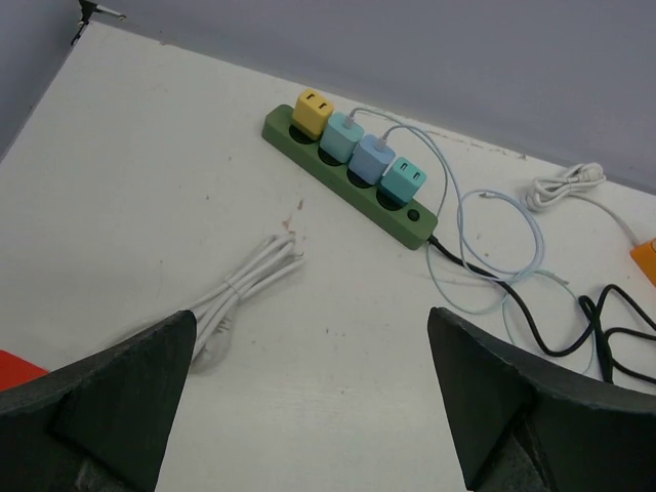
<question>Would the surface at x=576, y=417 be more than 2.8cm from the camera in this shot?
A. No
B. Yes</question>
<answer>B. Yes</answer>
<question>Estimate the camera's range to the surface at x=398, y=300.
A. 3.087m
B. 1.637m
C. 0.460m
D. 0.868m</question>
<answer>C. 0.460m</answer>
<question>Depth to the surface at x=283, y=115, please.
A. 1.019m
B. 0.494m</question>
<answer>B. 0.494m</answer>
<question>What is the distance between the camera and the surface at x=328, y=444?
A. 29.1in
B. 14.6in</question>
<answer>B. 14.6in</answer>
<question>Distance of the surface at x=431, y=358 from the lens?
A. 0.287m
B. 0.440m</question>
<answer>B. 0.440m</answer>
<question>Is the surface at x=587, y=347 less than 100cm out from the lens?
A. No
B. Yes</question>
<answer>B. Yes</answer>
